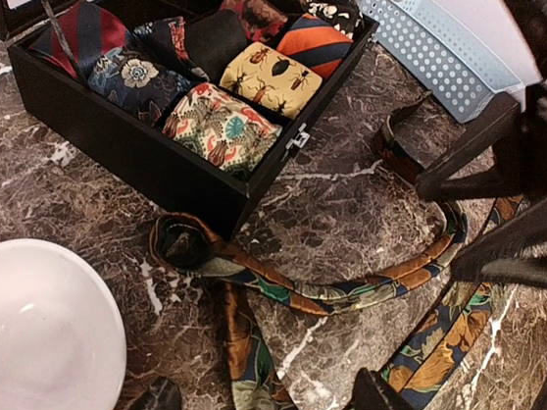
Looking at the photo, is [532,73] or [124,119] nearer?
[124,119]

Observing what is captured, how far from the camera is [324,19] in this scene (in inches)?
13.92

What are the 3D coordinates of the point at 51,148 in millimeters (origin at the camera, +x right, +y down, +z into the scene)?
(-192, -50, 245)

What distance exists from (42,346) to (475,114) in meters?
0.58

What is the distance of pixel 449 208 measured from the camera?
0.33 meters

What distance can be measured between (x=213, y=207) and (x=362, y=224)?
0.15 meters

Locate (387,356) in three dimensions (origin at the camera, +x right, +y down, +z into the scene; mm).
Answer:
(92, 120, 239)

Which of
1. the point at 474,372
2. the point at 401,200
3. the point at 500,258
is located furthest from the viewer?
the point at 401,200

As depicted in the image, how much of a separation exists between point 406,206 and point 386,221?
3.6cm

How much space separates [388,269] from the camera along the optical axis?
28.0 centimetres

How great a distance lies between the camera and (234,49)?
0.878 feet

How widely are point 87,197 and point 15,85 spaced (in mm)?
178

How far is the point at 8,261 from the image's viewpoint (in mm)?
148

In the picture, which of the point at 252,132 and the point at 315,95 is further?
the point at 315,95

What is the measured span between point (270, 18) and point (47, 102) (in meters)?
0.23

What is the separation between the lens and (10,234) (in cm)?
19.9

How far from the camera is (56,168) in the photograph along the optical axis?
0.780 feet

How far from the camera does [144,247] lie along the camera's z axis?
0.23 metres

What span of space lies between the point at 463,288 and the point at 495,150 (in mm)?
179

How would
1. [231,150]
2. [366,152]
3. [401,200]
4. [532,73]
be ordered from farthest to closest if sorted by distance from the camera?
[532,73], [366,152], [401,200], [231,150]

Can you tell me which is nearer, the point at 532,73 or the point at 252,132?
the point at 252,132

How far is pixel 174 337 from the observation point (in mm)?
204

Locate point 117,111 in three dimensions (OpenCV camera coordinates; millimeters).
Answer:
(-98, -60, 192)
